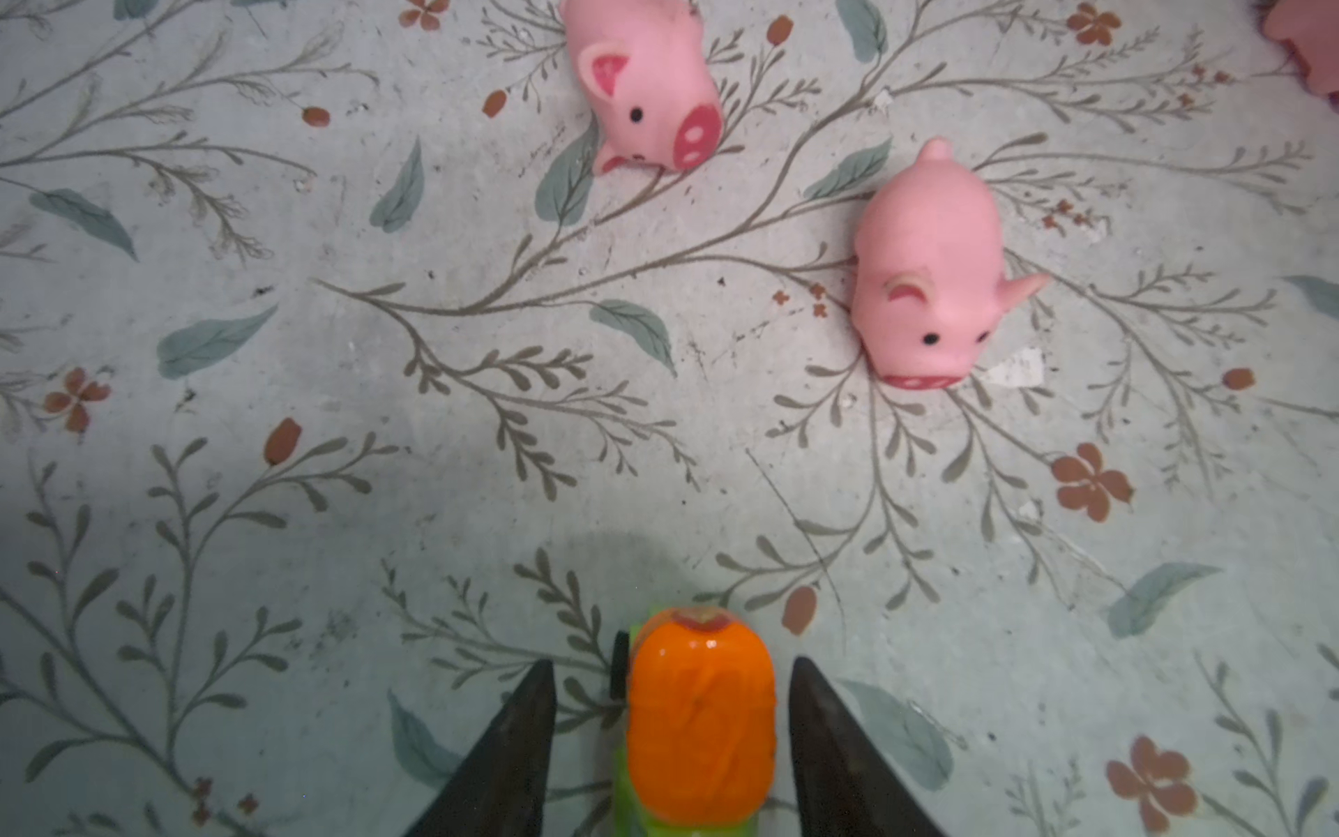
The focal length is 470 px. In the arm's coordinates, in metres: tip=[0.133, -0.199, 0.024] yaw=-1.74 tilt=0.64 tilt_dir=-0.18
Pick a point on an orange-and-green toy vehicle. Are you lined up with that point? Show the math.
Orange-and-green toy vehicle: pixel (699, 724)
Where the gripper would land, going straight down: (666, 690)
Offset right in the image ≈ 0.005 m
Offset up in the image ≈ 0.001 m
Image right, in the arm's axes = (cos(yaw), sin(yaw)) = (cos(-1.74), sin(-1.74)) = (-0.168, -0.986)
Image up, in the arm's axes = (-sin(yaw), cos(yaw)) = (0.986, -0.168)
Move = offset right * image right + offset up * image up = 0.005 * (-0.168, -0.986) + 0.001 * (0.986, -0.168) = (0.000, -0.005) m
Target = tip + move = (0.133, -0.199) + (0.000, -0.005) = (0.133, -0.204) m
Length of the move = sqrt(0.000^2 + (-0.005)^2) = 0.005 m
Lined up (within 0.02 m)? 0.005 < 0.02, so yes
